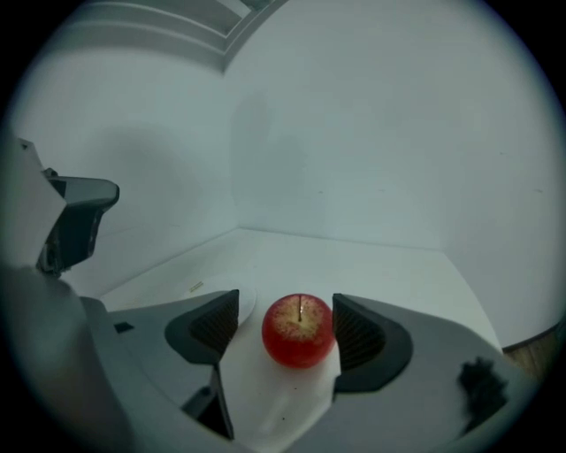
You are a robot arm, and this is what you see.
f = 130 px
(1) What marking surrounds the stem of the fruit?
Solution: A pale yellowish, streaky patch
(2) Which has the larger distance to the camera, point <264, 185> or point <356, 176>?
Solution: Point <264, 185>
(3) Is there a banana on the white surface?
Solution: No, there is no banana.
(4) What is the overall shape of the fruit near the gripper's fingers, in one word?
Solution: Round
(5) The apple @ <299, 331> vs point <265, 134>, which is nearer the lens?
Solution: The apple @ <299, 331>
